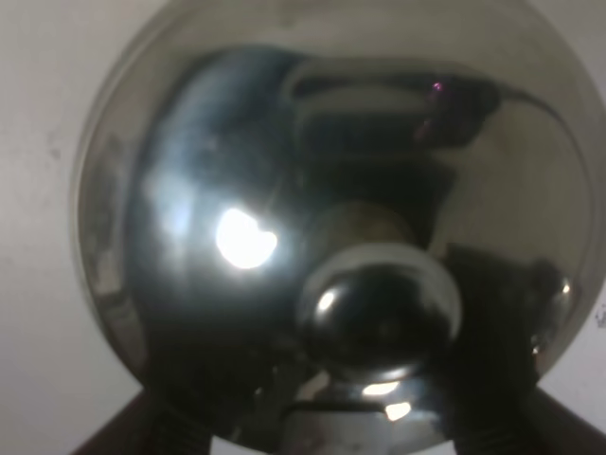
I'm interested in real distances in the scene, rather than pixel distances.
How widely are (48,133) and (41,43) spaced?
0.023m

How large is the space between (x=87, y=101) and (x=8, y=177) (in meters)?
0.032

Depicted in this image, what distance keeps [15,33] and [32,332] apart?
0.088 m

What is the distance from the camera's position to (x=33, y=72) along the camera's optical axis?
152 mm

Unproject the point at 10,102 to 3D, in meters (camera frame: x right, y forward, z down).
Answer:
(-0.078, 0.154, -0.033)

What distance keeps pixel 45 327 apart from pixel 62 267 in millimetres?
22

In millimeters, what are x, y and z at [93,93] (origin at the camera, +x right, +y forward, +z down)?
(-56, 155, -36)

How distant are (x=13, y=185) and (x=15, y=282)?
3.0 cm

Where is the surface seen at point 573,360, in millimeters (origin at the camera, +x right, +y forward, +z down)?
(95, 206, 47)

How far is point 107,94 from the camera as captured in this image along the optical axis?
155 mm

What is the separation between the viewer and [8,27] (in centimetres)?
14.7

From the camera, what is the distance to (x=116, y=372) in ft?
0.618

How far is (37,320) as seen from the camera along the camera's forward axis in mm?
178

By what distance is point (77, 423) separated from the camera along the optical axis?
0.195 meters

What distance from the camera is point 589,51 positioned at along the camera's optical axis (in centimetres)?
16.6

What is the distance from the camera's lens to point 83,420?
0.639 feet

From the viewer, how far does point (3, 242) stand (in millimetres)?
168
